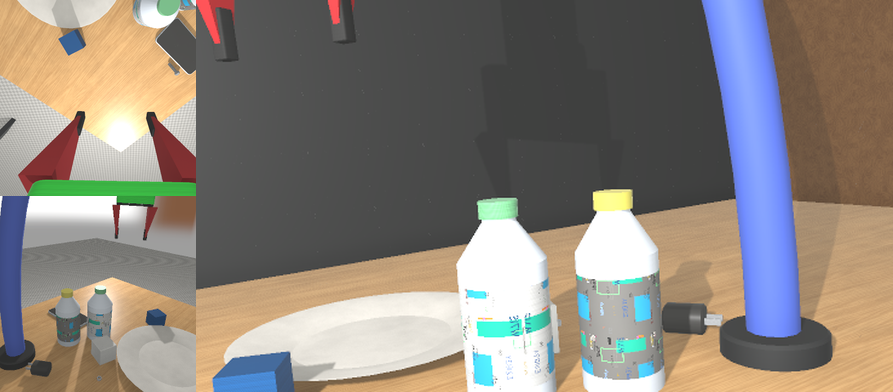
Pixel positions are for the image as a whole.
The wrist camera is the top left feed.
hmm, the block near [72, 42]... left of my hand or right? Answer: left
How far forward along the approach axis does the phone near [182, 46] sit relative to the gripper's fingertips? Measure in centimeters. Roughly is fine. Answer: 25 cm
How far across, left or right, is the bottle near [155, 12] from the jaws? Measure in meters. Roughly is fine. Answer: right: 0.06 m
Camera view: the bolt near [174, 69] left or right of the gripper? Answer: right
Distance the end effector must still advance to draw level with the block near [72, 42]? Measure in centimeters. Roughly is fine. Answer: 21 cm
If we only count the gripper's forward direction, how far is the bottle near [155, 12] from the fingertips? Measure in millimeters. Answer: 130 mm
